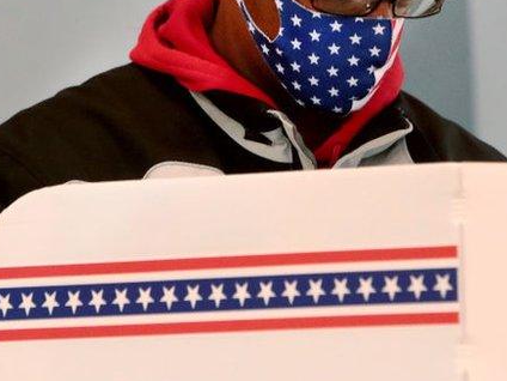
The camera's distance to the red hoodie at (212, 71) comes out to 1.87m.
